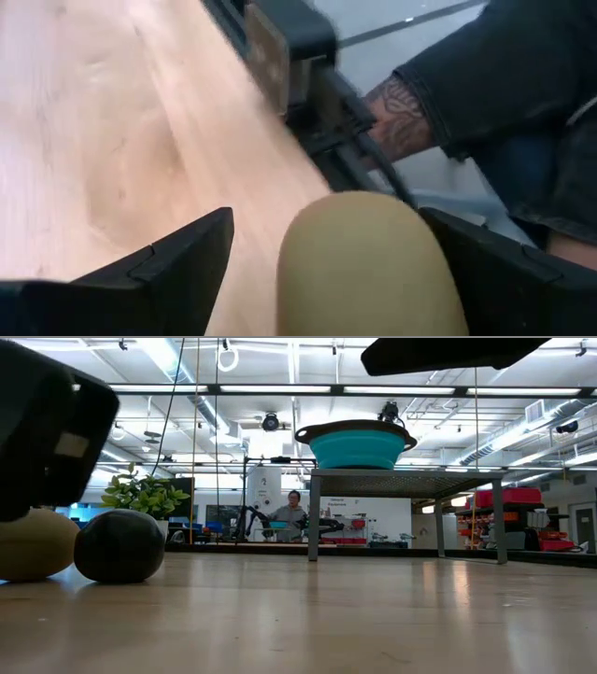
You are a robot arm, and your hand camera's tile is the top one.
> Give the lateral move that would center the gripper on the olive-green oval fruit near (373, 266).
right by 8 mm
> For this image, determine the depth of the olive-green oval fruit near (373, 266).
about 76 mm
